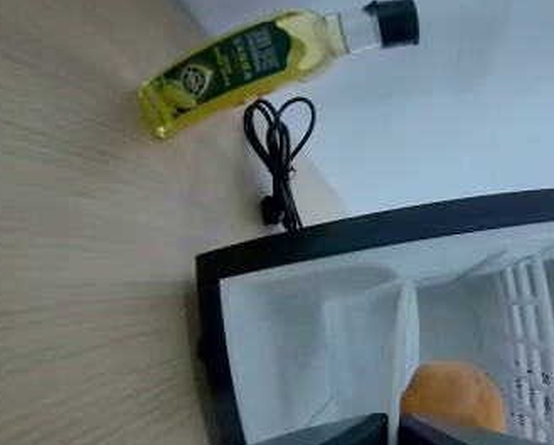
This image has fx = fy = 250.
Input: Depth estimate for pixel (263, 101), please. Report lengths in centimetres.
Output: 31 centimetres
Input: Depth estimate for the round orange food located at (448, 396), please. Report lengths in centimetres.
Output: 8 centimetres
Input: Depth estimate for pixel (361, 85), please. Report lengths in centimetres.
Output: 38 centimetres
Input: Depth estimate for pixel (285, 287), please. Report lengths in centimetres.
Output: 16 centimetres
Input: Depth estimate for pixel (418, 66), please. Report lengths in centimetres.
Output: 32 centimetres
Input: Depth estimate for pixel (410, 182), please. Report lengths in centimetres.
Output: 67 centimetres
